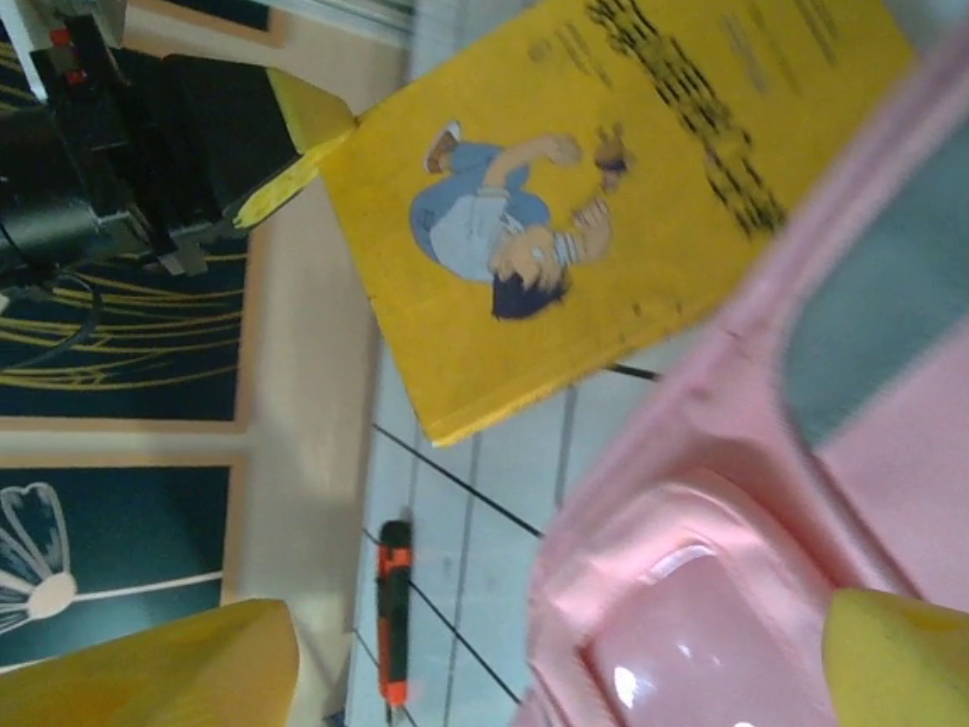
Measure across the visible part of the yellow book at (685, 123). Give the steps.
Actual size ≈ 20.2 cm
Edges: (367, 289), (890, 18)
Size in pixels = √((890 - 367)² + (289 - 18)²) = 589 px
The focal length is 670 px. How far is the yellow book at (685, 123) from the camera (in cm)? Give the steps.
Distance from the camera = focal length · actual size / size in pixels = 670 · 20.2 / 589 = 23.0 cm
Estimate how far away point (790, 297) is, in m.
0.165
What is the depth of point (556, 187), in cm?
24.9
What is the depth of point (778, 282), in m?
0.176
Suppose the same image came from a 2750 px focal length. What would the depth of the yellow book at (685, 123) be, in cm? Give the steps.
Distance from the camera = focal length · actual size / size in pixels = 2750 · 20.2 / 589 = 94.3 cm
